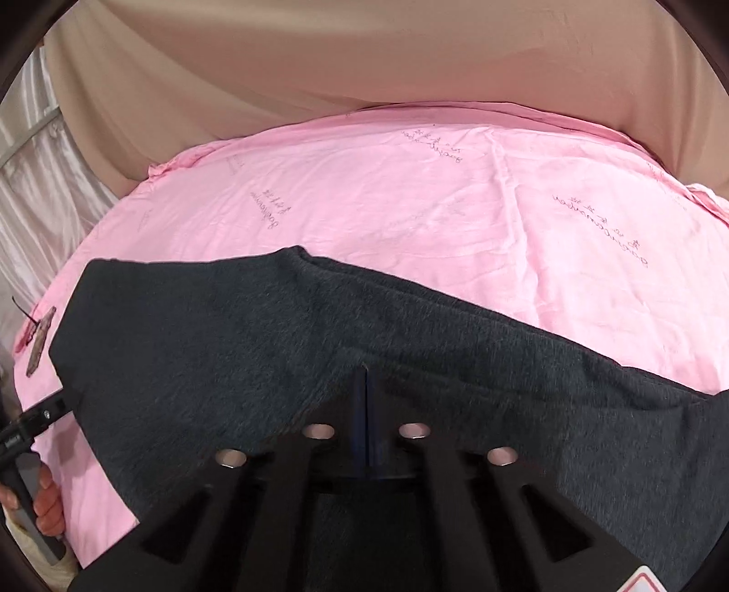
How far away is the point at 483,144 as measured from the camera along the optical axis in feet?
0.93

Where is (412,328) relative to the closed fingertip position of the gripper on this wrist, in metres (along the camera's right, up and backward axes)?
(0.022, 0.024, -0.010)

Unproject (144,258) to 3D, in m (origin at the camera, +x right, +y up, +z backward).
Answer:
(-0.301, 0.060, -0.294)

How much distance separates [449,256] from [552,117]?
31.3cm

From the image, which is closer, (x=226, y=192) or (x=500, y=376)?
(x=500, y=376)

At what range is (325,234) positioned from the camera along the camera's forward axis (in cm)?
23.2

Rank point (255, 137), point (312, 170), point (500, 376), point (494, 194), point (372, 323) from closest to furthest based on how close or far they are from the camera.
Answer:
point (500, 376) < point (372, 323) < point (494, 194) < point (312, 170) < point (255, 137)

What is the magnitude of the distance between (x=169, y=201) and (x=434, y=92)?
49.2 cm

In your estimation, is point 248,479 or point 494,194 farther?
point 494,194

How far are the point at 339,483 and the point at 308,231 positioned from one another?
212mm

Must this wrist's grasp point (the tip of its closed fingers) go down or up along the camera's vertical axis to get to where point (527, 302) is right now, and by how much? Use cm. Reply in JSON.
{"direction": "up", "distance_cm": 3.7}

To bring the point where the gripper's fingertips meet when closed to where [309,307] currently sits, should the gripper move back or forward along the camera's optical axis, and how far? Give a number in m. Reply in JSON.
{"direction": "forward", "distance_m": 0.032}

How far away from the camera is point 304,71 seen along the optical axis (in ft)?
0.95

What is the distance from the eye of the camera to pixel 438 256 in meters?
0.19

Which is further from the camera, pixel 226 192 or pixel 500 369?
pixel 226 192

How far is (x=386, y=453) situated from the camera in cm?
7.3

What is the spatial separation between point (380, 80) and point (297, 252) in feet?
0.96

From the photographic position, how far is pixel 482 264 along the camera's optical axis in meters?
0.18

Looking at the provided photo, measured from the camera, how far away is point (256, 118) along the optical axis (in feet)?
1.31

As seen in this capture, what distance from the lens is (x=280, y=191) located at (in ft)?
1.01

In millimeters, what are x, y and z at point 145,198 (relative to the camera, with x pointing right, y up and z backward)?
(-537, 254, -500)

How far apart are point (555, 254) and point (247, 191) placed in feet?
1.16

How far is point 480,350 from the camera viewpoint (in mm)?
124

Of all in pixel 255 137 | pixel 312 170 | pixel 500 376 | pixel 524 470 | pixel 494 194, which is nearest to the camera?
pixel 524 470

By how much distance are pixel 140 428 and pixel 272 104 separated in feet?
1.56

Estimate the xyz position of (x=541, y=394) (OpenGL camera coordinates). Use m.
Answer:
(0.079, -0.041, -0.105)

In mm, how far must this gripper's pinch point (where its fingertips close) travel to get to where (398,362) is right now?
17
